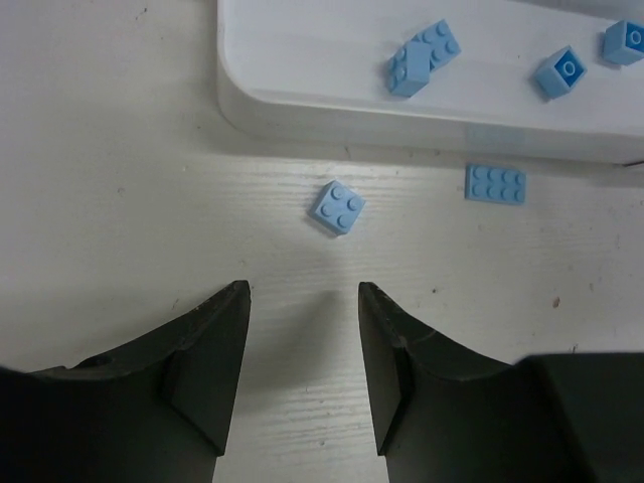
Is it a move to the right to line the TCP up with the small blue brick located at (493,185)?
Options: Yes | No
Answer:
Yes
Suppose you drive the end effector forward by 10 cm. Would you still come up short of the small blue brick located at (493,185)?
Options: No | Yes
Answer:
No
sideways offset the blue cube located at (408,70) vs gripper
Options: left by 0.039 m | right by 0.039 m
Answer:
right by 0.039 m
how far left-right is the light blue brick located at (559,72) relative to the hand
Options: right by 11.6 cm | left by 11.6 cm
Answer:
right by 11.6 cm
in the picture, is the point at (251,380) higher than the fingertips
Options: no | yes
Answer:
no
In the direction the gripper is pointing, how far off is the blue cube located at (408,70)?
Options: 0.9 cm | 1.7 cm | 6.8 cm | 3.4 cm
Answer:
6.8 cm
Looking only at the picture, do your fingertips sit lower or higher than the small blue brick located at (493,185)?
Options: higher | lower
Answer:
lower
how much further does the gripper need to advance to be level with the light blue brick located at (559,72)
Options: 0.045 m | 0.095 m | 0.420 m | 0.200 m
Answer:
0.095 m
